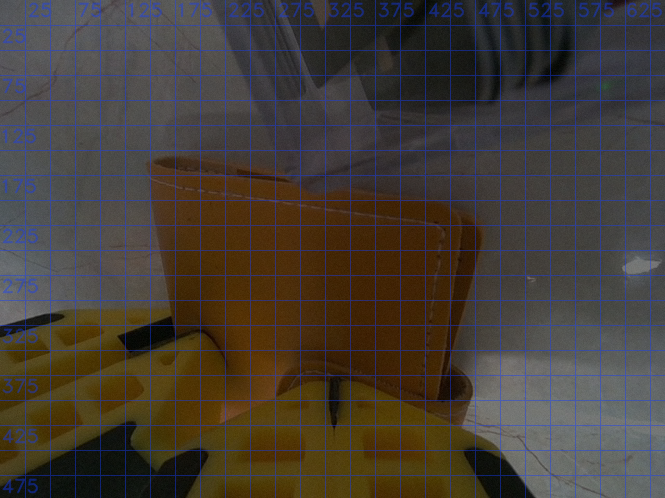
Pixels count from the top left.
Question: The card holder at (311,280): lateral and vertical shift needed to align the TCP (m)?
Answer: Left by 0.005 m and up by 0.027 m

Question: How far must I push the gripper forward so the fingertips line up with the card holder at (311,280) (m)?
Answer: Roughly 0.009 m

